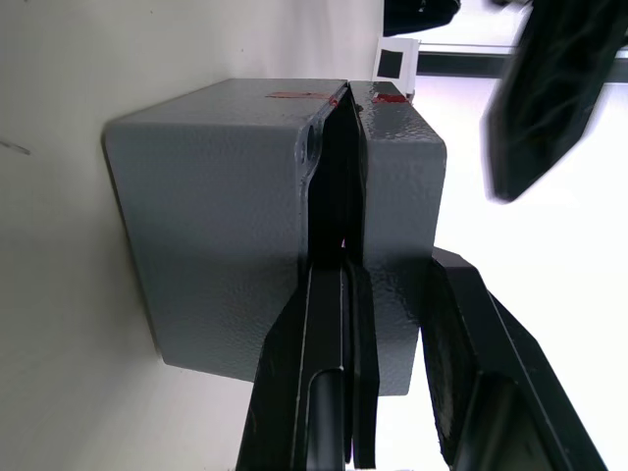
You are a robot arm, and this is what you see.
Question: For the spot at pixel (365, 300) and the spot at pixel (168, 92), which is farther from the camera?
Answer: the spot at pixel (168, 92)

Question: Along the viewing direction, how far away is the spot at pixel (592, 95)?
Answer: 10.6 cm

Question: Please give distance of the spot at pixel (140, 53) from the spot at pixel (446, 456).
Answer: 10.4 cm

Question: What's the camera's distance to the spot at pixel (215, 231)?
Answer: 8.3 cm

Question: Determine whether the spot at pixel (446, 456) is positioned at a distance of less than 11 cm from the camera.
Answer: yes

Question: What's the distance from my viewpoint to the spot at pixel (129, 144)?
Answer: 7.7 cm

